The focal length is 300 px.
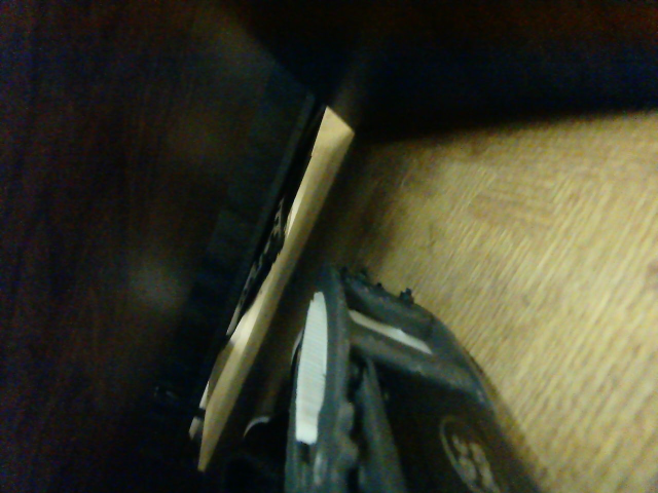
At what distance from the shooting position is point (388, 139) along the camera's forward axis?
20.5 cm

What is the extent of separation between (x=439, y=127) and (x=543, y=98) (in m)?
0.058

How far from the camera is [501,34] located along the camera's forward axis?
86mm

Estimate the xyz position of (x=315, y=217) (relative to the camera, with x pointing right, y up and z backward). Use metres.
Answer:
(0.005, -0.002, -0.298)

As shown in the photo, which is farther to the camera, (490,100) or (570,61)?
(490,100)

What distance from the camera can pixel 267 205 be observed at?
1.575 feet

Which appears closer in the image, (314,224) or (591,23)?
(591,23)

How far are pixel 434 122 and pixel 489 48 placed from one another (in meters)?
0.065

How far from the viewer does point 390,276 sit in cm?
13.9

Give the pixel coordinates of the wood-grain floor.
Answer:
(536,257)

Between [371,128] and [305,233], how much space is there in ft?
0.411

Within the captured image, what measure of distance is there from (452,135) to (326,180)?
18.7 centimetres

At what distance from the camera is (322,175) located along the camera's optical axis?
0.346 m

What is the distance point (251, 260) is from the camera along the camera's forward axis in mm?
484

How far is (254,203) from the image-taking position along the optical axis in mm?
480

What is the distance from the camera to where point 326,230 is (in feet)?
0.829

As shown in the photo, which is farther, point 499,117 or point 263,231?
point 263,231

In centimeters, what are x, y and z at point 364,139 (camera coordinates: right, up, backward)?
(4.5, 6.2, -25.2)
